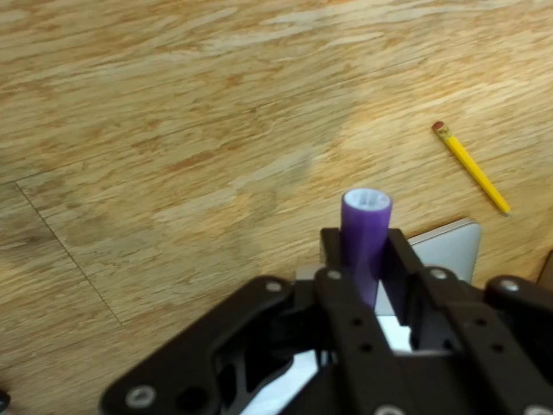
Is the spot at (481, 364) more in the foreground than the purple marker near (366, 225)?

yes

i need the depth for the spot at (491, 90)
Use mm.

About 282 millimeters.

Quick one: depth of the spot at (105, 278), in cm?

28.0 centimeters from the camera.

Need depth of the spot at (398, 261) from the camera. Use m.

0.141 meters or so.

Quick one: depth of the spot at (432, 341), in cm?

I'd estimate 11.0 centimeters.

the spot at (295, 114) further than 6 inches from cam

yes

